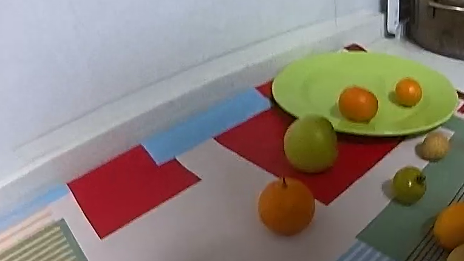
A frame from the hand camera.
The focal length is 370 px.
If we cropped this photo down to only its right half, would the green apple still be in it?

yes

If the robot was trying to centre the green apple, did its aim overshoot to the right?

no

